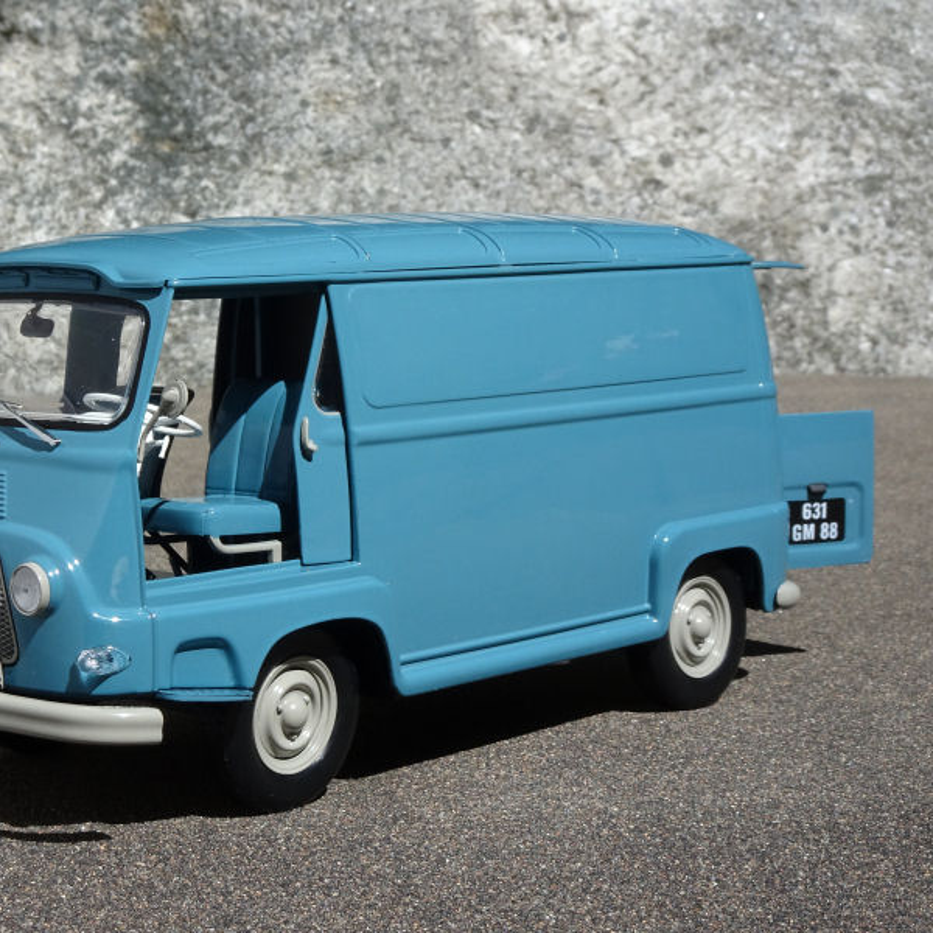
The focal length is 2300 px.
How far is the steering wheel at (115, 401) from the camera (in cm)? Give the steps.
Edges: (82, 400), (201, 427)
Actual span ≈ 2.3 cm
Apparent span = √((201 - 82)² + (427 - 400)²) = 122 px
Depth = focal length · actual span / apparent span = 2300 · 2.3 / 122 = 43.4 cm
